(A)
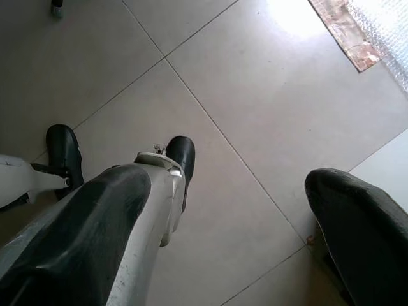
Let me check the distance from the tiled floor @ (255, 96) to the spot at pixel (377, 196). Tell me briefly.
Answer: roughly 58.2 centimeters
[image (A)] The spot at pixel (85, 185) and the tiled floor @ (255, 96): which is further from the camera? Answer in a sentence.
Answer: I'd go with the tiled floor @ (255, 96).
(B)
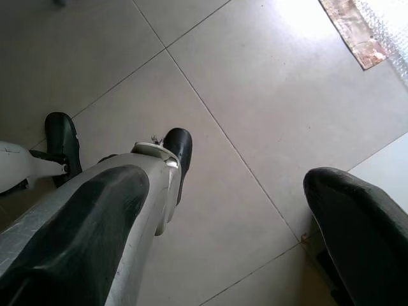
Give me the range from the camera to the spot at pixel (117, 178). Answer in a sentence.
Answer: It's about 8.2 centimeters away.
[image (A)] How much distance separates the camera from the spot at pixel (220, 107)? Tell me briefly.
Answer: 63.1 centimeters or so.
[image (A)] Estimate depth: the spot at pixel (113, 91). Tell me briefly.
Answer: Depth: 62.5 centimeters.
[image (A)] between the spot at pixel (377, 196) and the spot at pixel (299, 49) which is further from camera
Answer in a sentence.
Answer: The spot at pixel (299, 49) is deeper.
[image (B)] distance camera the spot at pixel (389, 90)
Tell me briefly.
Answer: 61.1 centimeters from the camera.
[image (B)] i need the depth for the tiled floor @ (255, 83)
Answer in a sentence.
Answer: I'd estimate 61.9 centimeters.
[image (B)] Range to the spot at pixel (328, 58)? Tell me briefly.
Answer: Approximately 60.9 centimeters.
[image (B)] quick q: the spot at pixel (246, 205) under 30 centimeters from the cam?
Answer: no
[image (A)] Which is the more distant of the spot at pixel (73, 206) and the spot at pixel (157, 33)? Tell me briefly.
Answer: the spot at pixel (157, 33)
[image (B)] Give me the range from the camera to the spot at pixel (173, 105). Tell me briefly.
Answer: About 62.8 centimeters.
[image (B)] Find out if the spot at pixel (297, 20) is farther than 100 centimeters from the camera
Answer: no
